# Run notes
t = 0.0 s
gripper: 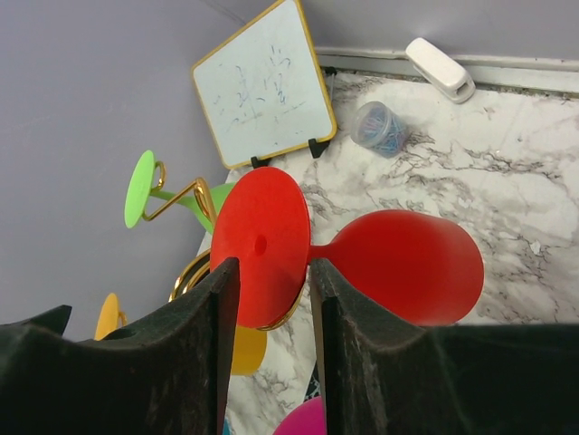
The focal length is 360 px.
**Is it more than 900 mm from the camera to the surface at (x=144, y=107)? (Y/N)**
N

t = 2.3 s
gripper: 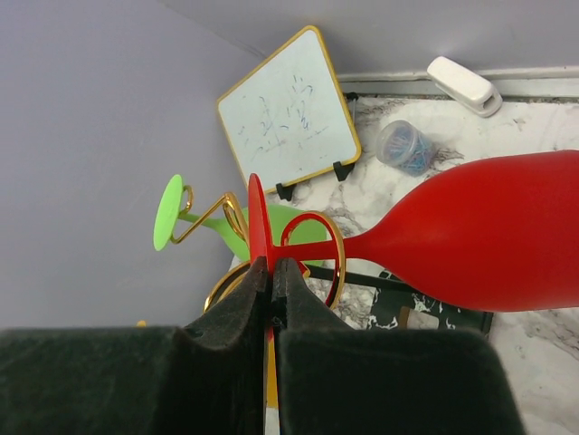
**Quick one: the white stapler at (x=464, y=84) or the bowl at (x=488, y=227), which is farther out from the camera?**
the white stapler

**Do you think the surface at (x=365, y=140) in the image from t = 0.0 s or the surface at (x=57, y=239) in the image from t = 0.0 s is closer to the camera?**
the surface at (x=365, y=140) in the image from t = 0.0 s

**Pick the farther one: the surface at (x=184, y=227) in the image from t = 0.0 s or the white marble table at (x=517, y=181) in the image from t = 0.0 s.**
the surface at (x=184, y=227) in the image from t = 0.0 s

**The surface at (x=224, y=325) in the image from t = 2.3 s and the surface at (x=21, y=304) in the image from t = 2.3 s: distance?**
roughly 761 mm

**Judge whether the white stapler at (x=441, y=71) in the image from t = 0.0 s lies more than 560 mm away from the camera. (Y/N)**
N

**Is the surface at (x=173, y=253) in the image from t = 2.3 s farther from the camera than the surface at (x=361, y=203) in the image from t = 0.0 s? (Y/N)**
Y

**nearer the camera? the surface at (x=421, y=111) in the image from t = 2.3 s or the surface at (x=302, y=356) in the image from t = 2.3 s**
the surface at (x=302, y=356) in the image from t = 2.3 s

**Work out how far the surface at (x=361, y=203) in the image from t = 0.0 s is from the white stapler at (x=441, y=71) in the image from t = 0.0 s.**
roughly 192 mm

